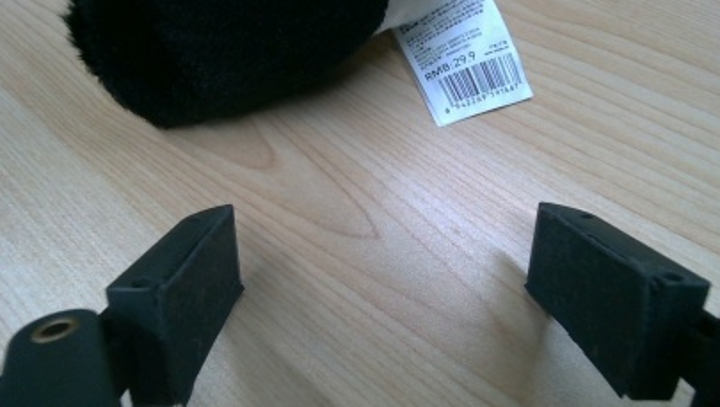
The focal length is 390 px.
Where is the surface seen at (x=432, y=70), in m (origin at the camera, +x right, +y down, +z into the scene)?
(0.025, -0.046, 0.134)

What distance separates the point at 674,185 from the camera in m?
0.12

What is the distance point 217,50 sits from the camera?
0.10m

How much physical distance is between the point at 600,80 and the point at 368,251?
4.22 inches

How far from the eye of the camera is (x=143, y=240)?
0.11 m

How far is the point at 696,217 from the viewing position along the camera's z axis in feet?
0.38

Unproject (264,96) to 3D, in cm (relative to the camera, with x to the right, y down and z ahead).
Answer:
(-3.0, -3.3, 11.8)

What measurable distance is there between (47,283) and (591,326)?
0.13 meters

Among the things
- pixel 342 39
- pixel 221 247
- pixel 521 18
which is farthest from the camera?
pixel 521 18

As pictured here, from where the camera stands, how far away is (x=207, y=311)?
73 mm

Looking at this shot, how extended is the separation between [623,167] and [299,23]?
107 millimetres

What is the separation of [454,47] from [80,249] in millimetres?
132

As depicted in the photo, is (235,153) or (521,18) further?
(521,18)

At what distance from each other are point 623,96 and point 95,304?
0.18m

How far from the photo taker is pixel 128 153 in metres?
0.12

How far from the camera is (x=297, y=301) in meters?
0.10

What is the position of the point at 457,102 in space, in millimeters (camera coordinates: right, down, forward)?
(33, -35, 132)

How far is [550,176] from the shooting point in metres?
0.12

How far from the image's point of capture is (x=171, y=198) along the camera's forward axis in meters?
0.11

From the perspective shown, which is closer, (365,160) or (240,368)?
(240,368)

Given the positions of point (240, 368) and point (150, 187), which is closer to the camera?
point (240, 368)

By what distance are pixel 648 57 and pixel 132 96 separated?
17.9 cm

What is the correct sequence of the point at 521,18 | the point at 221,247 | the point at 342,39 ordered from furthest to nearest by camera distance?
the point at 521,18, the point at 342,39, the point at 221,247
